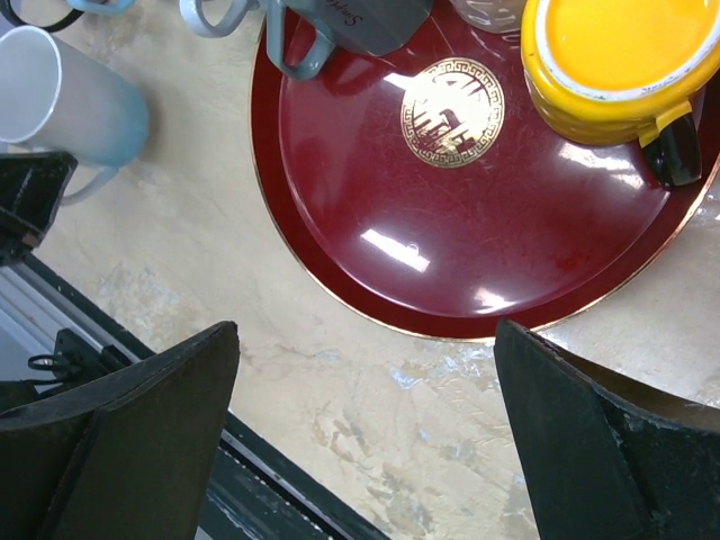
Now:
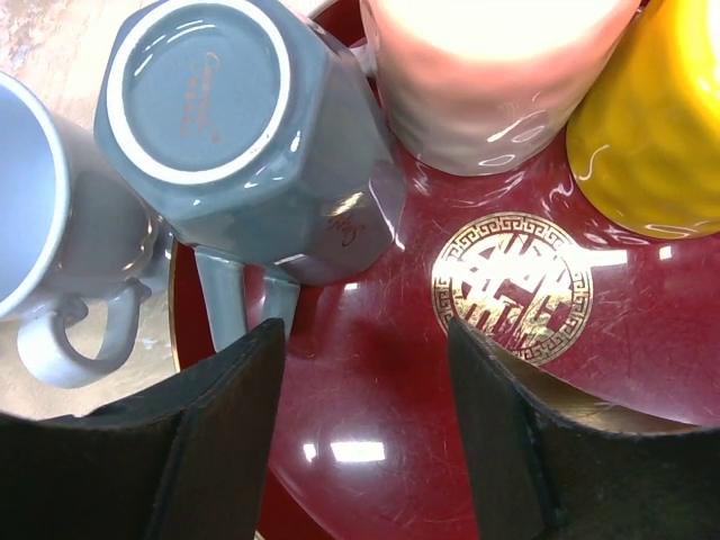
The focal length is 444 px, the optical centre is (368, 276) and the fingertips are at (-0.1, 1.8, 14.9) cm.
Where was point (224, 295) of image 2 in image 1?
[274, 23]
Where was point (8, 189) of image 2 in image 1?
out of view
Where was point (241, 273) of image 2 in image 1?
[283, 11]
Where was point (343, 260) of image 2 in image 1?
[351, 38]
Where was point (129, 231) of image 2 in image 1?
out of view
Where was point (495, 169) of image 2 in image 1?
[481, 26]
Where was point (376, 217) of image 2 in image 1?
[372, 17]
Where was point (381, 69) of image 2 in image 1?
out of view
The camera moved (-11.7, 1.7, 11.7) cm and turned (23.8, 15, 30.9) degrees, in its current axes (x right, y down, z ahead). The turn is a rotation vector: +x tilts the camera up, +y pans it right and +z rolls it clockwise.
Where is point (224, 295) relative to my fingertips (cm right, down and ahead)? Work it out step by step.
Match in image 1: (274, 23)
Lens distortion: small
With the camera's turn undone = (274, 23) rotated by (-23.8, -15, -30.9) degrees = (91, 319)
Shift in x = 91 - 224 = -133 px
Pixels from centre = 91 - 368 = -277 px
Depth = (focal length × move right - pixels from centre × move ahead) / shift = (444 × (-11.7) - (-277) × 11.7) / (-133) = (-5194.8 - (-3240.9)) / (-133) = -1953.9 / (-133) = 14.7 cm
Right of the camera = (x - centre x) × depth / focal length = (224 - 368) × 14.7 / 444 = -4.8 cm
Down from the camera = (y - centre y) × depth / focal length = (295 - 276) × 14.7 / 444 = 0.6 cm
Offset = (right, down, depth) - fingertips = (-4.8, 0.6, 14.7) - (-0.1, 1.8, 14.9) = (-4.7, -1.2, -0.2) cm
Between the fingers? maybe
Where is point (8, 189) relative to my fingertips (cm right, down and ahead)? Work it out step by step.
Match in image 1: out of view, so can't triangulate
Depth ≈ 17.1 cm
Right of the camera ≈ -14.1 cm
Down from the camera ≈ -3.4 cm
Offset = (right, down, depth) - fingertips = (-14.1, -3.4, 17.1) - (-0.1, 1.8, 14.9) = (-14.0, -5.2, 2.2) cm
Between the fingers? no
